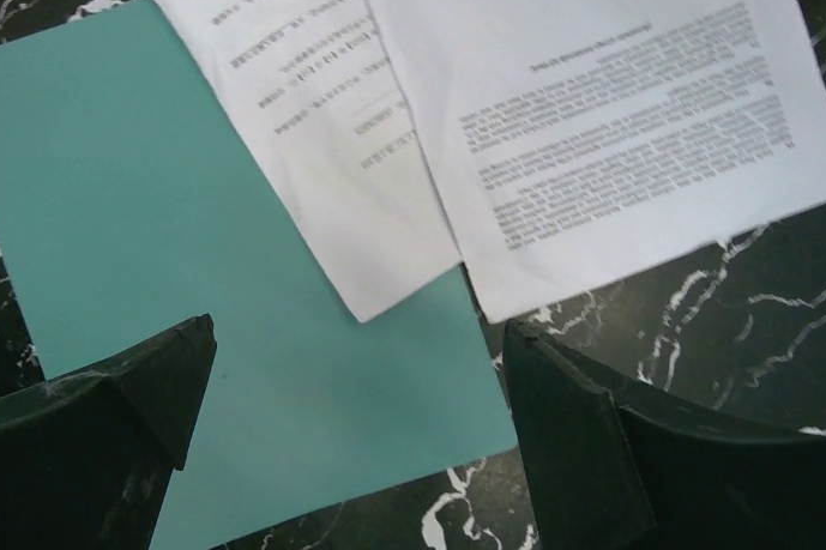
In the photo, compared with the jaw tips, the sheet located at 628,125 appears higher.
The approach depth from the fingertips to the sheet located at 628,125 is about 154 millimeters.
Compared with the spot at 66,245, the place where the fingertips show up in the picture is lower.
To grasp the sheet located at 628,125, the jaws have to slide right.
